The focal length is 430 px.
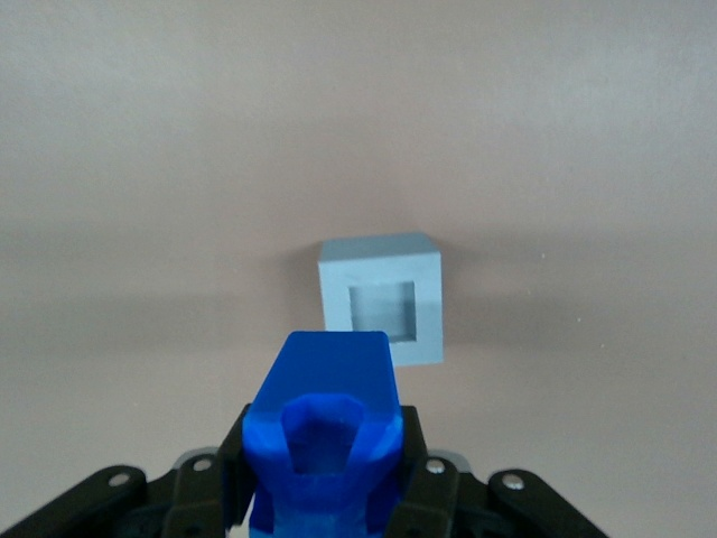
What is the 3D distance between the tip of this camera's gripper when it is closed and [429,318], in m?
0.188

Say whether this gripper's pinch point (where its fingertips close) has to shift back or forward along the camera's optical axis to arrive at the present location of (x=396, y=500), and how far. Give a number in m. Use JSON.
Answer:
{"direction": "back", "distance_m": 0.030}

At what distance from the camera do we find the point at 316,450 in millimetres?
134

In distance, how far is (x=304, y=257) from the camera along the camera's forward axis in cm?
39.4

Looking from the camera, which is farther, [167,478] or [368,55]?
[368,55]

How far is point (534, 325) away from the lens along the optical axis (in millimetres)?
424

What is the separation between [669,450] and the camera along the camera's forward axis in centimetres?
47.7

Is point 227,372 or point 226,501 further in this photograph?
point 227,372

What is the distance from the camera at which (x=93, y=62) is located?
340mm

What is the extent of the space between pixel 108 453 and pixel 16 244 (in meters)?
0.224

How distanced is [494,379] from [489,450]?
0.086m

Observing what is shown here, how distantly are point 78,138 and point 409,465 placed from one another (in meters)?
0.382

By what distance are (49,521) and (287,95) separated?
33.2 cm

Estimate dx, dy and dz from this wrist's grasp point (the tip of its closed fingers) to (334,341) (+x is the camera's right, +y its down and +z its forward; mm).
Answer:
(-3, -22, 36)

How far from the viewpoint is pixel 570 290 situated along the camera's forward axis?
416 mm

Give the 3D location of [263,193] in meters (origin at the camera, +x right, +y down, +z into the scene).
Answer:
(-0.087, -0.067, 0.376)

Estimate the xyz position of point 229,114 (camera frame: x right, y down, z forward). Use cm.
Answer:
(-11.2, -12.9, 35.7)

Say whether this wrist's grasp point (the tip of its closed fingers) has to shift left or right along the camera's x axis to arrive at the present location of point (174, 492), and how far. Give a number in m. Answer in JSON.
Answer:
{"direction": "left", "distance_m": 0.033}

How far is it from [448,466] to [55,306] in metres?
0.420

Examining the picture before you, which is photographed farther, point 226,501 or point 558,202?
point 558,202

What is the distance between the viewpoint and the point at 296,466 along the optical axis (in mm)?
126

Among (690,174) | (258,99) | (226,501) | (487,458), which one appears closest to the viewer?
(226,501)

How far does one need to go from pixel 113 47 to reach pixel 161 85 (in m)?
0.044

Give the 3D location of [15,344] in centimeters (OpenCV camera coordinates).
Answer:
(-32.7, 7.0, 40.1)

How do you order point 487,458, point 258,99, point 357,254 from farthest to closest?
point 487,458
point 258,99
point 357,254

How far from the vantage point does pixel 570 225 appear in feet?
1.307

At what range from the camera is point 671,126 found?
37.9 centimetres
